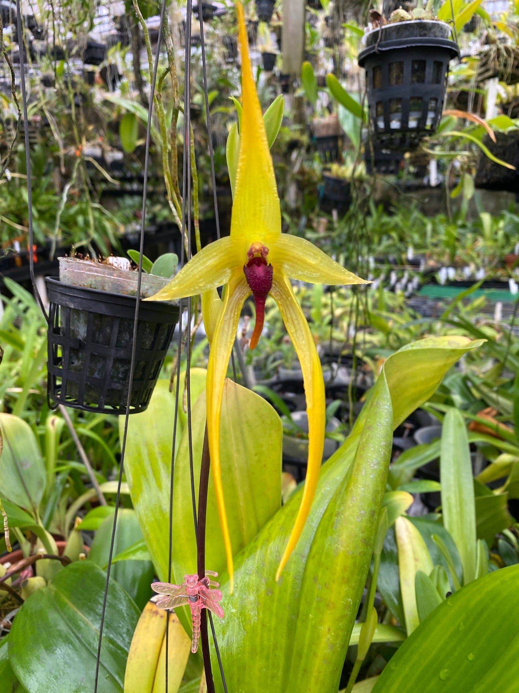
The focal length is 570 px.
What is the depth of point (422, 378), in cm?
32.4
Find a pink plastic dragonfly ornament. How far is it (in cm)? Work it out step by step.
Position in the image: (192, 598)
Opposite edges: (153, 582), (223, 615)
Size in pixels = √((223 - 153)² + (615 - 582)²) = 77 px
True size ≈ 3.5 cm
Distance = focal length · true size / size in pixels = 570 · 3.5 / 77 = 25.9 cm
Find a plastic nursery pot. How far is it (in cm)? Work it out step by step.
Position in the image: (104, 339)
Opposite edges: (103, 412), (104, 265)
Size in pixels = √((104 - 103)² + (412 - 265)²) = 147 px
True size ≈ 8.6 cm
Distance = focal length · true size / size in pixels = 570 · 8.6 / 147 = 33.3 cm
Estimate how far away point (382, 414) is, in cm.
28.4
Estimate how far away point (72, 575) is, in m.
0.40
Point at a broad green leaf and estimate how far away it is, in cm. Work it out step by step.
Position in the image: (236, 475)
Opposite edges: (158, 573), (245, 388)
Size in pixels = √((245 - 158)² + (573 - 388)²) = 204 px
True size ≈ 13.0 cm
Distance = focal length · true size / size in pixels = 570 · 13.0 / 204 = 36.3 cm
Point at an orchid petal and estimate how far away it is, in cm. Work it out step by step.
Position in the image: (217, 390)
Opposite edges: (231, 589), (234, 271)
Size in pixels = √((234 - 231)² + (589 - 271)²) = 318 px
True size ≈ 12.6 cm
Distance = focal length · true size / size in pixels = 570 · 12.6 / 318 = 22.6 cm
